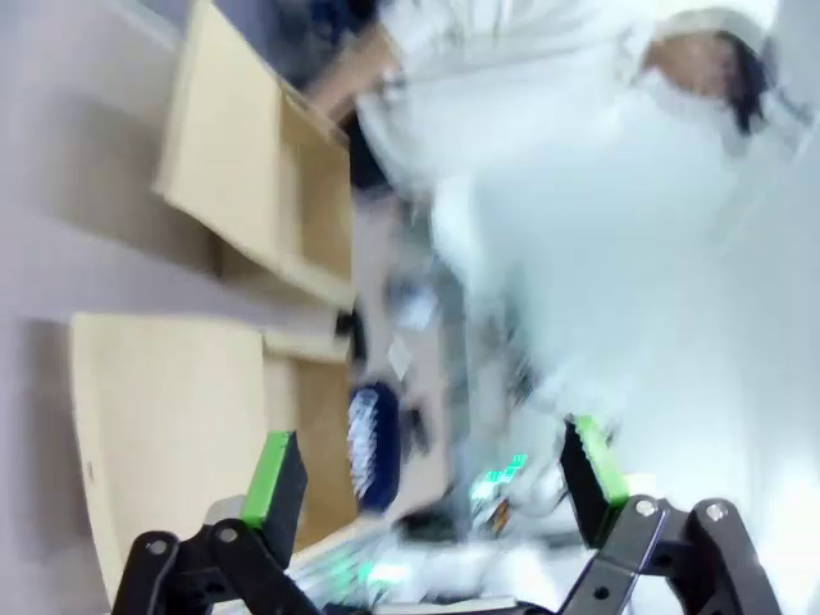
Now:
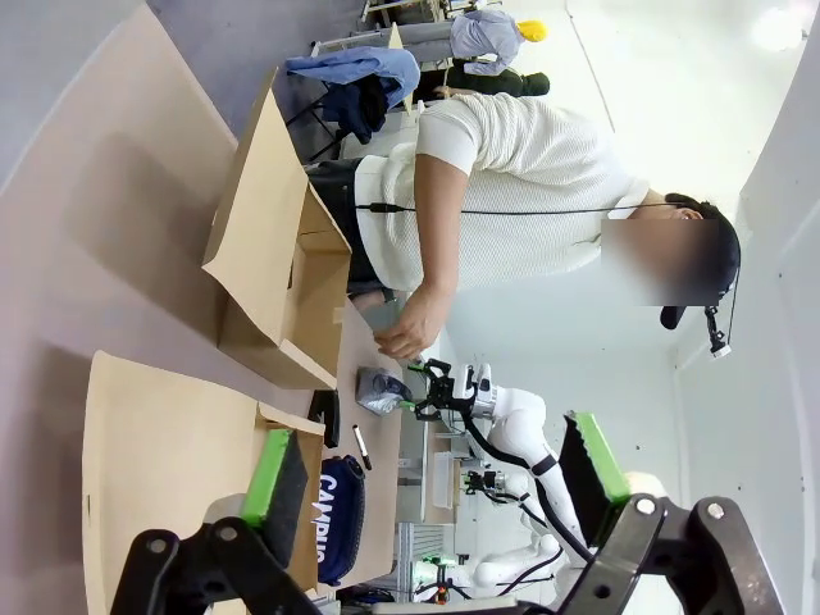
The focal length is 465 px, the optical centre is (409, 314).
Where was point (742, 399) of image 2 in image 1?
[783, 281]
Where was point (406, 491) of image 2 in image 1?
[457, 406]
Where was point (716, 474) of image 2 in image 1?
[765, 361]
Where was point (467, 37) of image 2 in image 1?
out of view
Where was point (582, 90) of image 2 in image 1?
out of view
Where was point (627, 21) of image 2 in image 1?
out of view
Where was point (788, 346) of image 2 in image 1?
out of view
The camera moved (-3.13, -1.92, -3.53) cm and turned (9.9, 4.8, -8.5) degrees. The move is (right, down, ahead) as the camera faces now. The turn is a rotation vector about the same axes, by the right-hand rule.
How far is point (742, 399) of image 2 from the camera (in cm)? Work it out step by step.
Match in image 1: (783, 281)
Lens distortion: too large to triangulate
Depth ≈ 246.5 cm
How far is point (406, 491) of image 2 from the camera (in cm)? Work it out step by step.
Match in image 1: (457, 406)
Lens distortion: too large to triangulate
Depth ≈ 195.6 cm
